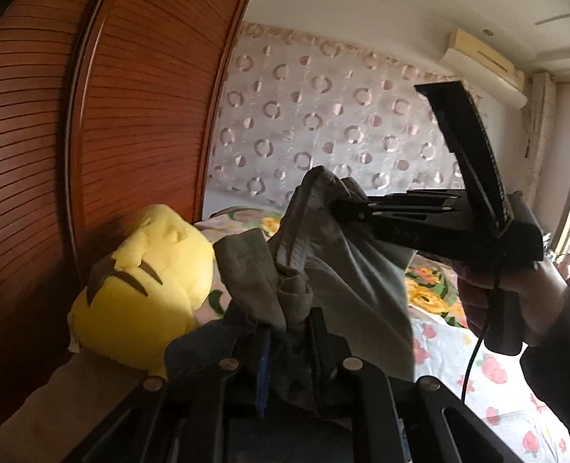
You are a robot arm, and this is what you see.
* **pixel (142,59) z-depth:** 458 mm
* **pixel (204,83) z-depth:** 821 mm
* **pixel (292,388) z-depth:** 101 mm
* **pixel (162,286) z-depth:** 429 mm
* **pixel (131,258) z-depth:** 386 mm
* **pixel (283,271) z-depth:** 130 mm
